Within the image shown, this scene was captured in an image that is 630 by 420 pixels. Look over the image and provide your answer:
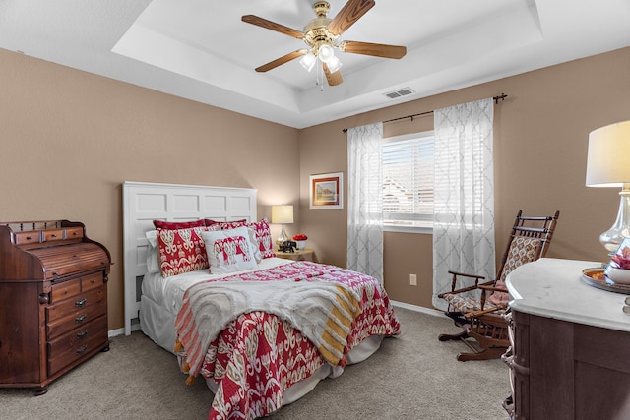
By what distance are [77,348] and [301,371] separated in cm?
180

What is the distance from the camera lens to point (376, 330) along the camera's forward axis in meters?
2.64

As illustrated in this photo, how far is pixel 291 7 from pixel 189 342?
104 inches

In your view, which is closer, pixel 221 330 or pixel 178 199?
pixel 221 330

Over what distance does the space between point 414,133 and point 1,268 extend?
3977 mm

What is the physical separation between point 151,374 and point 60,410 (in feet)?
1.76

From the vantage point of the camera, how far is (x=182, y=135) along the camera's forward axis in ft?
11.9

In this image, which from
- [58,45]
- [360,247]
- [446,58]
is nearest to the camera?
[58,45]

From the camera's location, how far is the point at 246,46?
10.1ft

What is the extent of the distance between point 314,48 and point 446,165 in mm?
1975

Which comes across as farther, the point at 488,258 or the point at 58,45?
the point at 488,258

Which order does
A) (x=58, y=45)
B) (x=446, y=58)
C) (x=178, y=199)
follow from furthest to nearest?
(x=178, y=199)
(x=446, y=58)
(x=58, y=45)

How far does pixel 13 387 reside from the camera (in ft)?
6.86

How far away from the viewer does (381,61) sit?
338 cm

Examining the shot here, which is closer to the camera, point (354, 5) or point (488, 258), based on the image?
point (354, 5)

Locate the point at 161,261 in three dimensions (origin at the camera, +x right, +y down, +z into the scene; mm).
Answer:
(-1406, 470, 2834)

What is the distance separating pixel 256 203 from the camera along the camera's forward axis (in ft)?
14.4

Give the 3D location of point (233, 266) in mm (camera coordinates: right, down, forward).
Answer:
(-780, 539, 2961)

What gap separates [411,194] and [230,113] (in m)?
2.58

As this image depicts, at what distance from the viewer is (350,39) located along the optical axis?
3000 mm

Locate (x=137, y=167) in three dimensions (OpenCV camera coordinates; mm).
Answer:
(-1879, -448, 3262)

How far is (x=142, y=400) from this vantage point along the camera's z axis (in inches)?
79.3

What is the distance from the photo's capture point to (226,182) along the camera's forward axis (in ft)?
13.3
